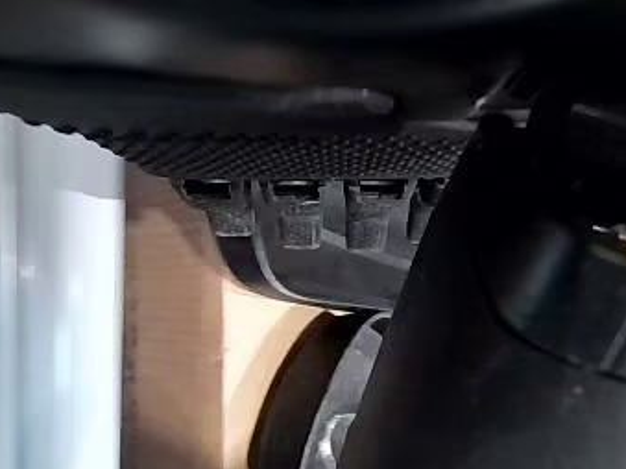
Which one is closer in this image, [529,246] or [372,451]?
[529,246]

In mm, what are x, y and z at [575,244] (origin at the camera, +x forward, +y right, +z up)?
(63, 30, -1)

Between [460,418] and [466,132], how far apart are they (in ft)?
0.13

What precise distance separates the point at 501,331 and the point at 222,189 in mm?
79

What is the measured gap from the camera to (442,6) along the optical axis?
0.187 ft

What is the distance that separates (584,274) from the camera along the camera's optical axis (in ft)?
0.21

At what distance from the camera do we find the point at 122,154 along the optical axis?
0.09 metres

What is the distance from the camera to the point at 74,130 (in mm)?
76

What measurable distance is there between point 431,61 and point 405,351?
4.2cm

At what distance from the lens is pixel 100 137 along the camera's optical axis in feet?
0.26

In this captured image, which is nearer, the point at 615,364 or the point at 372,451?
the point at 615,364

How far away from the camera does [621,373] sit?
67 millimetres

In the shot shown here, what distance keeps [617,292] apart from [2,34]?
74 mm

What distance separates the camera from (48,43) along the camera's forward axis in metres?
0.06

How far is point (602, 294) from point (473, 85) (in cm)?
2.9

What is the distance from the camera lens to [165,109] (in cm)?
7.1

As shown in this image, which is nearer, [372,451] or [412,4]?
[412,4]

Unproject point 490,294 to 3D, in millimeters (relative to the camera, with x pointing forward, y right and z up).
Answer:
(71, 23, -8)

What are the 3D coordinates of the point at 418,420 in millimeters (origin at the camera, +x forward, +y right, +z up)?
(81, 16, -28)

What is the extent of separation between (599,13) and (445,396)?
0.166ft

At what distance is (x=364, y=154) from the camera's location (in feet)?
0.28
